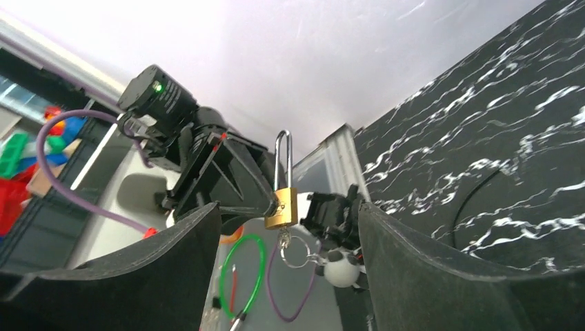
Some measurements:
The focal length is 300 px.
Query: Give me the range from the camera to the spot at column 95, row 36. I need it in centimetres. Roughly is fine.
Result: 59 cm
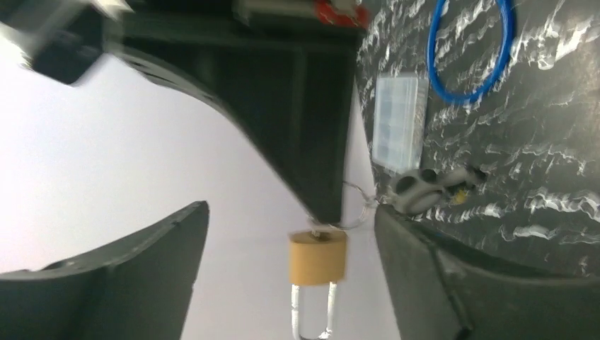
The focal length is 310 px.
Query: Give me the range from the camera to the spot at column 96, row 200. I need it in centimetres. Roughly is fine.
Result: 69 cm
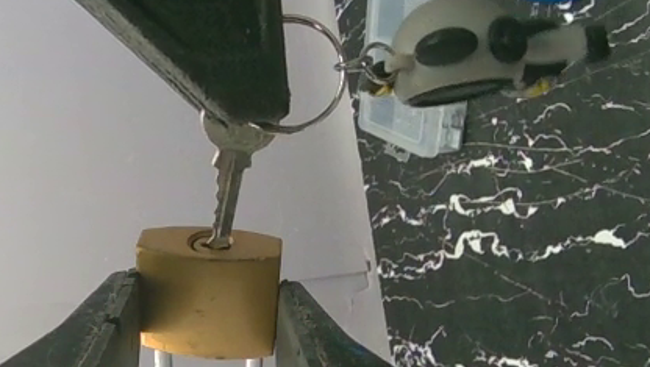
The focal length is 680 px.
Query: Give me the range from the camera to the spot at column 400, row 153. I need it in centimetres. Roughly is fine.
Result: 79 cm
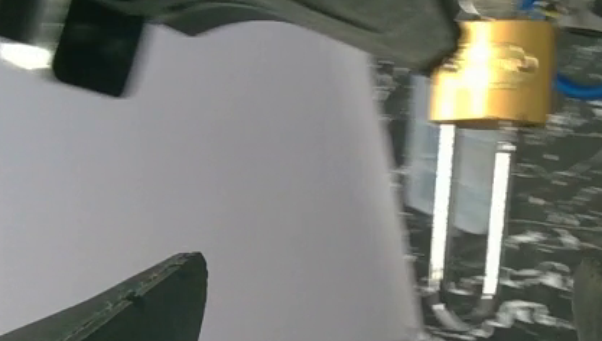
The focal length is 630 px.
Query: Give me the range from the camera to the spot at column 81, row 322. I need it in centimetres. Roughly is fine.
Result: 11 cm
